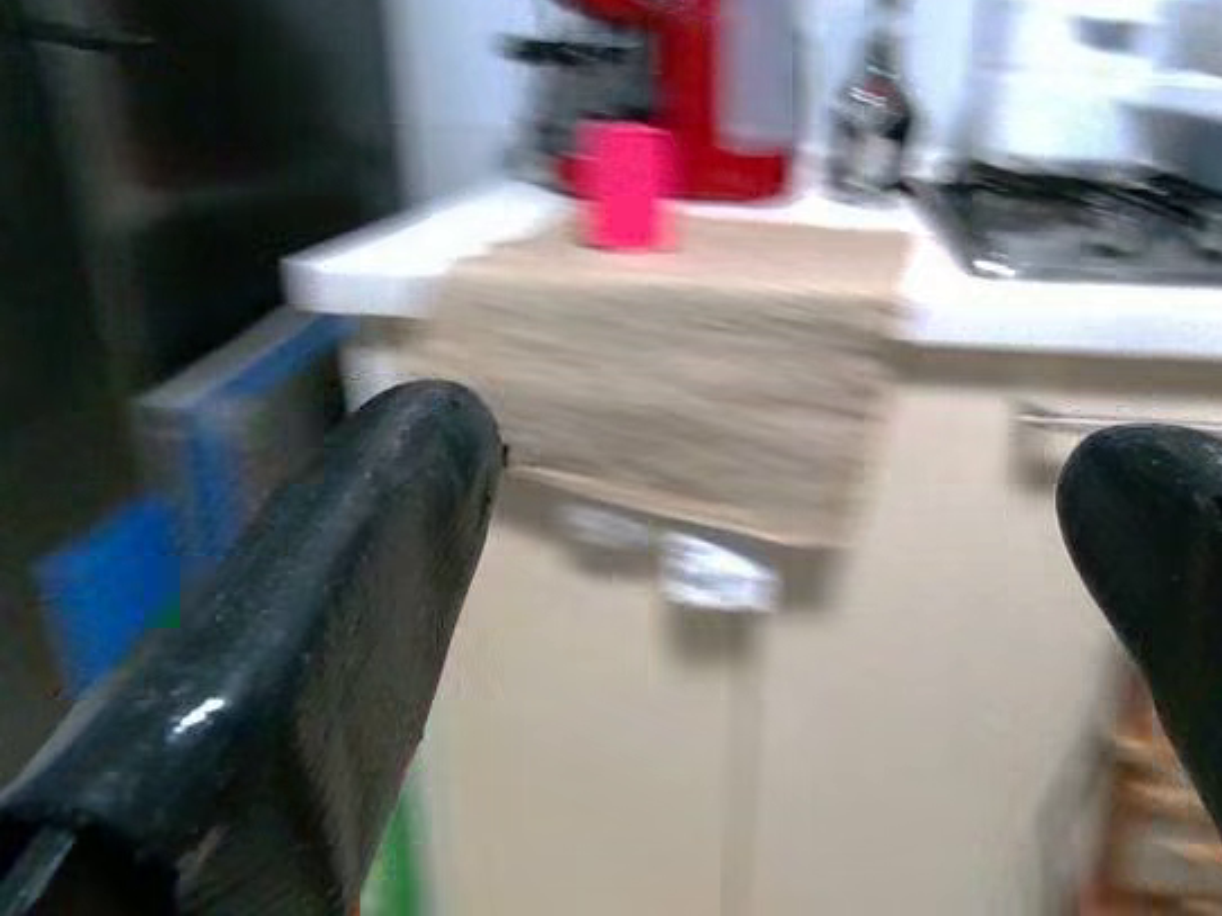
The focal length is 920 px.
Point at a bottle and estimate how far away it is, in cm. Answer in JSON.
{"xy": [872, 115], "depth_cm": 93.1}
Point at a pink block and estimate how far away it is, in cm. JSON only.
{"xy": [617, 183], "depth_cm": 65.8}
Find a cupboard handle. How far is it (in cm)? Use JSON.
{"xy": [1031, 415], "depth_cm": 60.3}
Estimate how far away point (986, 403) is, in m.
0.604
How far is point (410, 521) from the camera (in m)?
0.078
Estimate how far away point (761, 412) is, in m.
0.599
